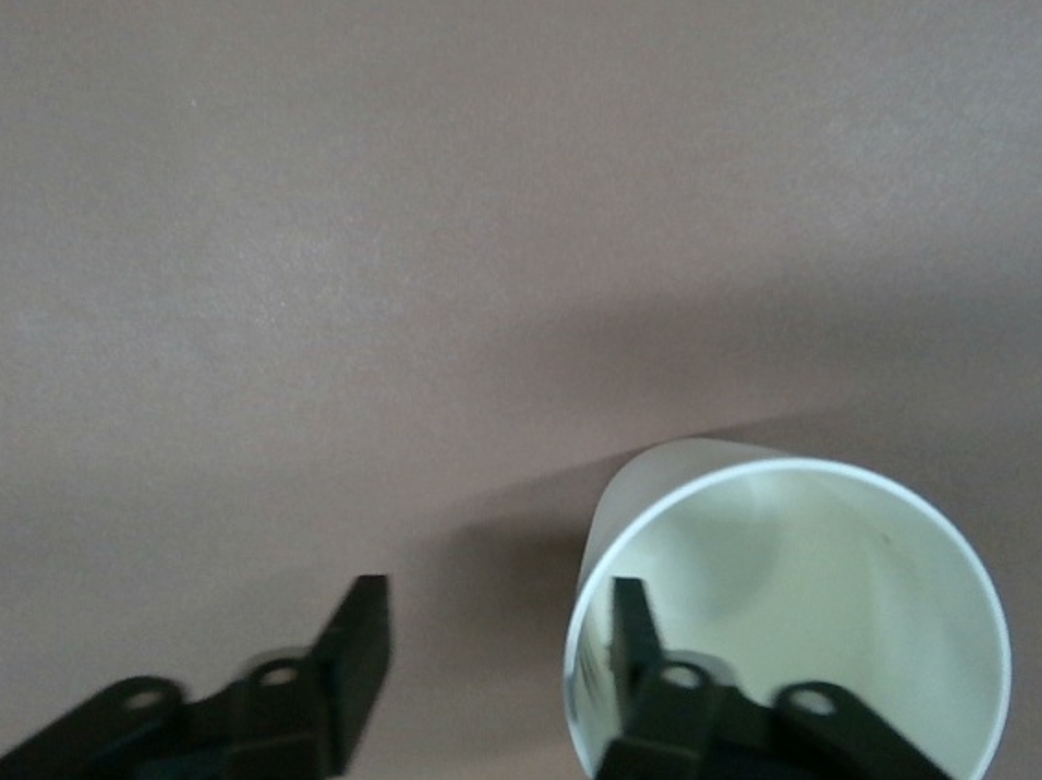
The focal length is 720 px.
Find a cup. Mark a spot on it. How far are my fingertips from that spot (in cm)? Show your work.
Where the fingertips would meet: at (497, 639), depth ≈ 16.4 cm
Cup: at (792, 568), depth ≈ 19.6 cm
Ahead = object depth - fingertip depth = 19.6 - 16.4 = 3.2 cm
Right of the fingertips ≈ 7.9 cm
Down from the fingertips ≈ -0.7 cm
Total distance = √(ahead² + right² + down²) = √(3.2² + 7.9² + (-0.7)²) = 8.6 cm
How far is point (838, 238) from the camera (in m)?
0.200
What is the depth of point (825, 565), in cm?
18.6
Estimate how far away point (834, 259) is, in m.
0.200
